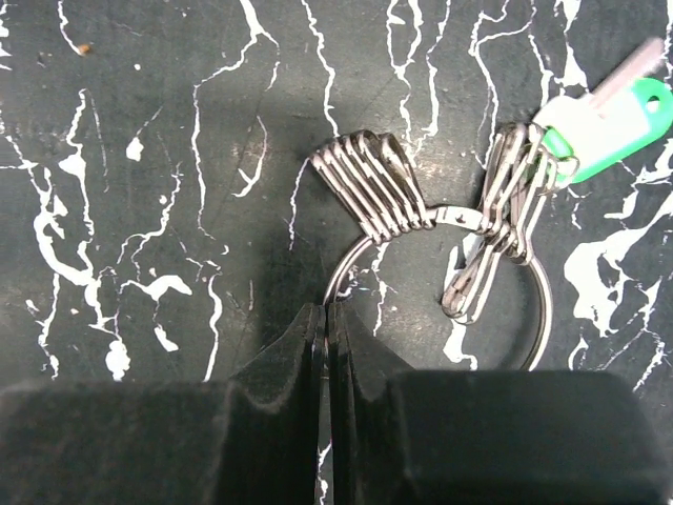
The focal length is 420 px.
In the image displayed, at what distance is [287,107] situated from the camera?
13.7cm

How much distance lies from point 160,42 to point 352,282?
101 mm

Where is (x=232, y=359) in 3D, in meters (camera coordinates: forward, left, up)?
(0.155, 0.039, -0.039)

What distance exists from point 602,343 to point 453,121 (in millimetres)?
106

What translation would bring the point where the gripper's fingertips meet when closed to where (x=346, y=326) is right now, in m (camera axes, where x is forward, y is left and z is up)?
(-0.034, -0.011, -0.003)

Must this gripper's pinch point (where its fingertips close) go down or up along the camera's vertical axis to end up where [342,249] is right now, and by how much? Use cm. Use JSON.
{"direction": "up", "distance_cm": 1.9}

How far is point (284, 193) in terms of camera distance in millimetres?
143

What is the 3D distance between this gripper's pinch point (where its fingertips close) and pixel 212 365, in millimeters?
46

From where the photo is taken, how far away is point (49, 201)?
139mm

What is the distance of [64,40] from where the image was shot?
0.13m

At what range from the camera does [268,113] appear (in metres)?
0.14

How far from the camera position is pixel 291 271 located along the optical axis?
0.15 m

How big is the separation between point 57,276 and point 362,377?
0.404 feet

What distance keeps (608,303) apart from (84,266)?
195mm

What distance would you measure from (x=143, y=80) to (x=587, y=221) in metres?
0.16

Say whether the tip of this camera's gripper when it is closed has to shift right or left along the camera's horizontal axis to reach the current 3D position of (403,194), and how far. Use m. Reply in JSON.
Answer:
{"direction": "right", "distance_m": 0.030}

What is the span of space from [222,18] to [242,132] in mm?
35

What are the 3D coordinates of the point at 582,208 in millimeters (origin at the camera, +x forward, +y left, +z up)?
(150, -90, 17)

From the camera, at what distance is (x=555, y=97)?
0.14m

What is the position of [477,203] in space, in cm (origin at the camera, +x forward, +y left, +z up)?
(14.7, -5.0, 1.9)

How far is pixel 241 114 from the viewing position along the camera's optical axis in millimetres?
136

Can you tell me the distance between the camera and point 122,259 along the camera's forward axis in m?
0.14
